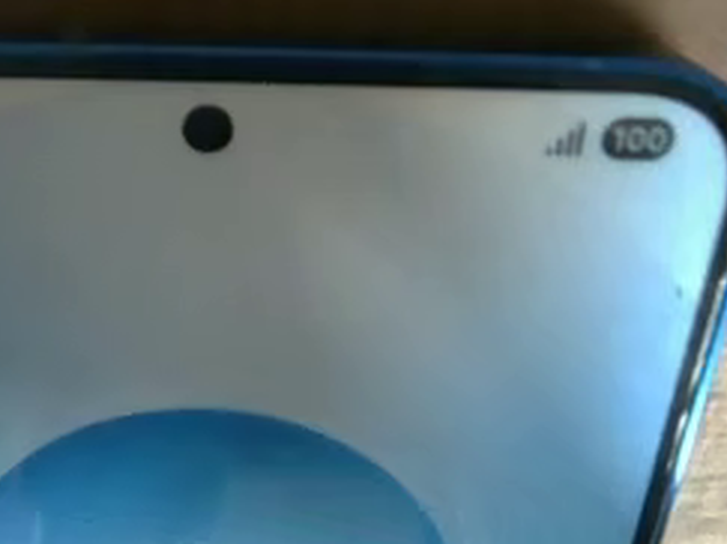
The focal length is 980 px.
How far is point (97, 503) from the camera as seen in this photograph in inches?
2.99

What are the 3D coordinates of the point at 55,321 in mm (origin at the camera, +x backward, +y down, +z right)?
(-67, 4, -22)

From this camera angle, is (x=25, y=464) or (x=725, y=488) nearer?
(x=25, y=464)

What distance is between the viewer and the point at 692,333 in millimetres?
73

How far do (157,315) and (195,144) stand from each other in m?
0.013

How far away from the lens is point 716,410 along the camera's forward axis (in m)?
0.092

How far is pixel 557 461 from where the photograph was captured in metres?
0.077

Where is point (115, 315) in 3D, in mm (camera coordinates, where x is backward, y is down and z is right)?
(-67, 3, -18)

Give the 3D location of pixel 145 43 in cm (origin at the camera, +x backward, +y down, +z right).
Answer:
(-7.0, -1.7, -1.6)

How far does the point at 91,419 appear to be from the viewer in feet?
0.236

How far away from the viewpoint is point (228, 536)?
0.079 metres

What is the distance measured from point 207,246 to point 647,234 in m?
0.030

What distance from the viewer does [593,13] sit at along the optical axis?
0.242 ft

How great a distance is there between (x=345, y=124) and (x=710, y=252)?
27 millimetres

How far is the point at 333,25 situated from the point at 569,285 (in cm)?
2.5

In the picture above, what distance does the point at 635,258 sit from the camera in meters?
0.070

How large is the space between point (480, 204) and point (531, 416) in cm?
1.8

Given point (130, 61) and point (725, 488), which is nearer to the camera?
point (130, 61)

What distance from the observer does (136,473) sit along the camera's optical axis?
7.5 centimetres
